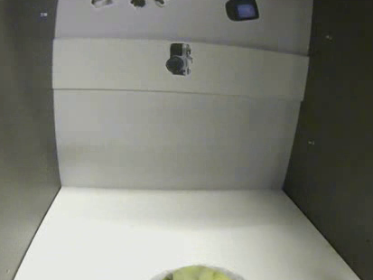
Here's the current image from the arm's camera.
In three-dimensional space, how far apart are the pale cabinet at (174, 126) and the point at (219, 102)? No need to be exact.
7 cm

How far from the point at (335, 219) is the point at (16, 263)? No need to be exact.
36 cm

is the camera less than 88 cm away from the pale cabinet at (174, 126)
Answer yes or no.
yes

From the camera's point of view, how much farther is the point at (313, 231) than the point at (370, 195)? No need to be exact.
9 cm

From the camera, how far is the point at (251, 181)? No need to be exact.
44 cm

What's the z-distance of the point at (335, 219) from the camera? No need to be exact.
30 cm

